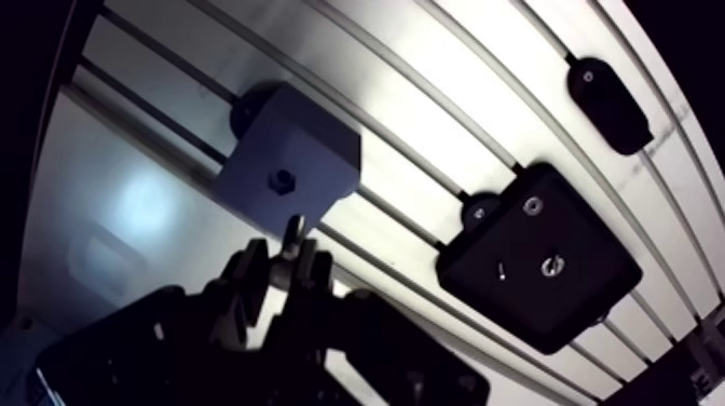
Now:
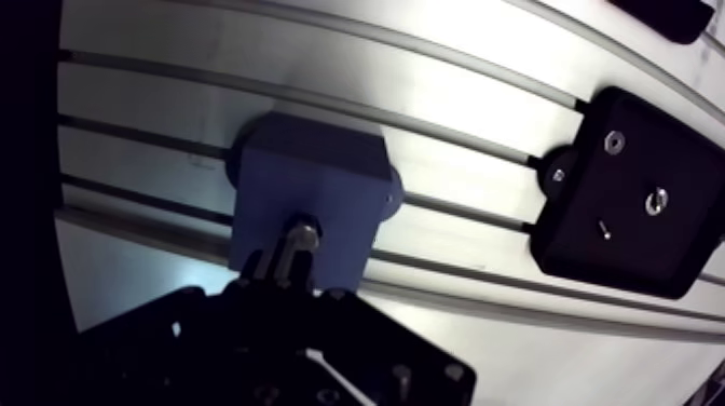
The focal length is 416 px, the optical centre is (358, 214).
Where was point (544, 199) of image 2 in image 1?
[461, 228]
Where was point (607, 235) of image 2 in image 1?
[502, 277]
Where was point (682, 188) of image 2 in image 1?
[579, 263]
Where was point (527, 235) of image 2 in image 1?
[437, 252]
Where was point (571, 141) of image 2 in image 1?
[499, 192]
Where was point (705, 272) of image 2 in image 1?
[575, 341]
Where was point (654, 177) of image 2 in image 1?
[557, 245]
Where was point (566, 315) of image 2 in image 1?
[447, 332]
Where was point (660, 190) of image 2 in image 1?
[559, 258]
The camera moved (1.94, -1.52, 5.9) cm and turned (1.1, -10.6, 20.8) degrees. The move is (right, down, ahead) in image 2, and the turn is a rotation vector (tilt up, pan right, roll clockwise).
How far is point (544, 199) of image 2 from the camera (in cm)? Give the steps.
Same point in image 1: (461, 228)
Lens distortion: too large to triangulate
Depth ≈ 28.2 cm
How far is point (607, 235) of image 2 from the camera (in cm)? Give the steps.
Same point in image 1: (502, 277)
Lens distortion: too large to triangulate
Depth ≈ 28.3 cm
